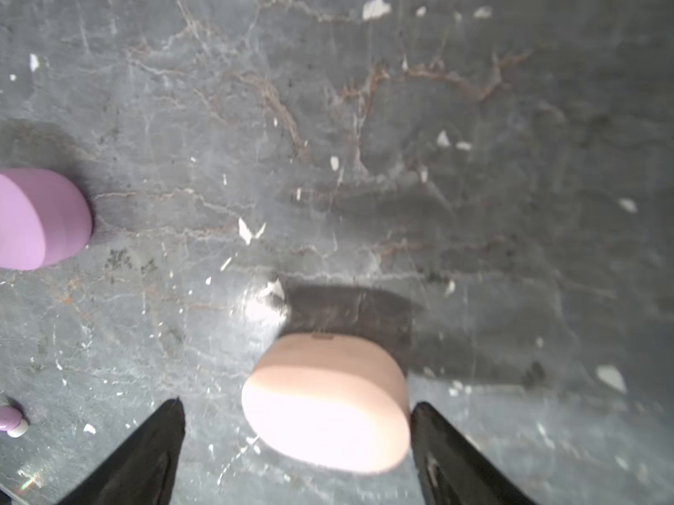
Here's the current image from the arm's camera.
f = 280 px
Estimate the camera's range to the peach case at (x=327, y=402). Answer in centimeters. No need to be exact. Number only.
9
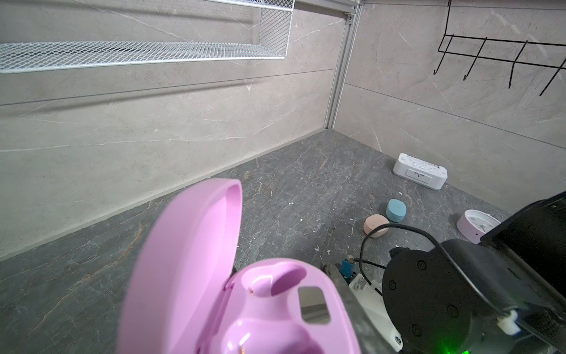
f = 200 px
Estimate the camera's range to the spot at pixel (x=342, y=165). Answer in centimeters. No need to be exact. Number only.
67
